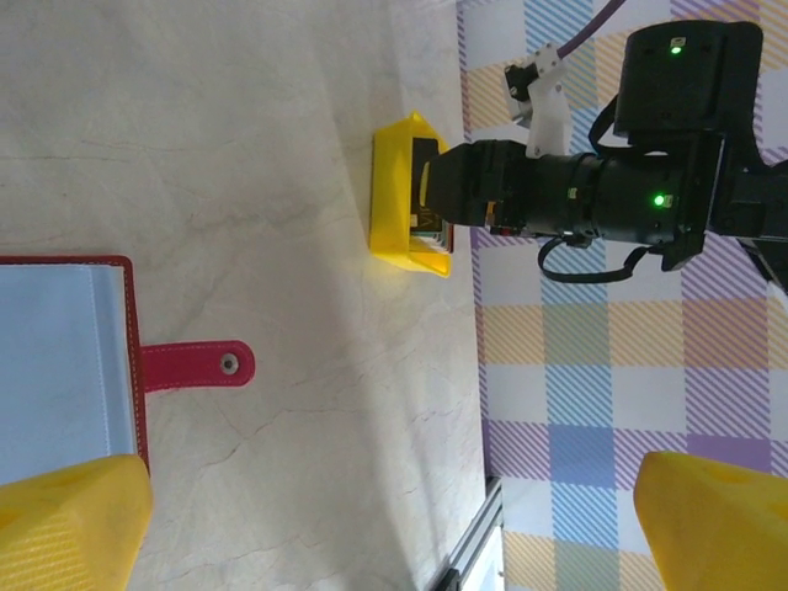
Determine whether the gripper is lined up with the yellow tray near (389, 224) to a tolerance of 3 centimetres. True or false? Answer: false
What advance is still needed to bring the fingertips level with the yellow tray near (389, 224)? Roughly is fine. Don't use digits. Answer: thirty-one centimetres
